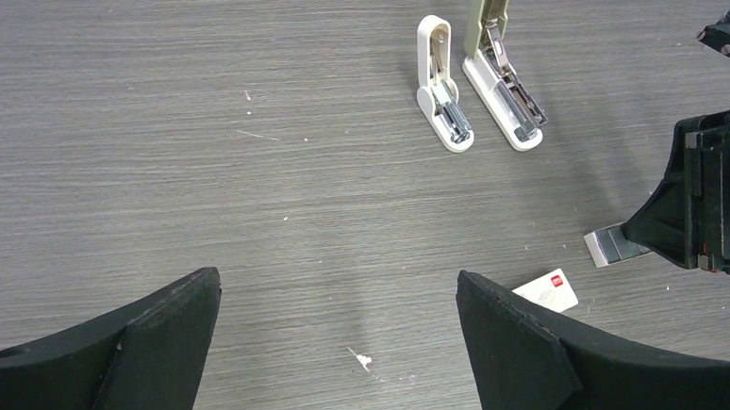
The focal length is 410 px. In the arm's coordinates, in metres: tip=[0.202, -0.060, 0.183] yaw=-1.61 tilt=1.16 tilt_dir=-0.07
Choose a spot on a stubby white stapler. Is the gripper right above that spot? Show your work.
Stubby white stapler: at (520, 118)
Where the gripper would land: (321, 315)
Gap right in the image ≈ 0.171 m
Gap up in the image ≈ 0.170 m
Image right, in the arm's axes = (cos(yaw), sin(yaw)) = (cos(-1.61), sin(-1.61)) = (-0.039, -0.999)
Image up, in the arm's axes = (-sin(yaw), cos(yaw)) = (0.999, -0.039)
Move = gap right × image right + gap up × image up = 0.171 × (-0.039, -0.999) + 0.170 × (0.999, -0.039) = (0.163, -0.177) m
Target = tip + move = (0.202, -0.060) + (0.163, -0.177) = (0.365, -0.237) m
Length of the move = √(0.163² + (-0.177)²) = 0.241 m
Lined up (within 0.02 m)? 0.241 ≥ 0.02, so no
